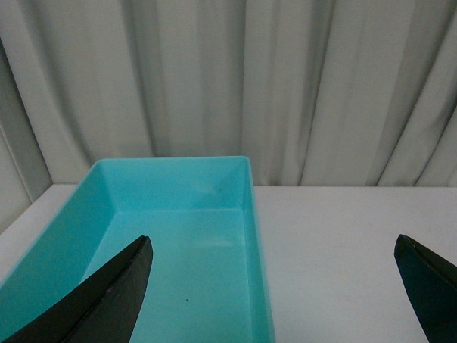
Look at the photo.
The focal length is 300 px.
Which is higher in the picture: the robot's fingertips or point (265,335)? the robot's fingertips
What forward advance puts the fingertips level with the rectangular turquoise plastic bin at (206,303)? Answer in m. 0.159 m
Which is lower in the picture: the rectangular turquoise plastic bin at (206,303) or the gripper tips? the rectangular turquoise plastic bin at (206,303)
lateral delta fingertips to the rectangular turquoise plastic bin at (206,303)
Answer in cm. 5.2 cm left
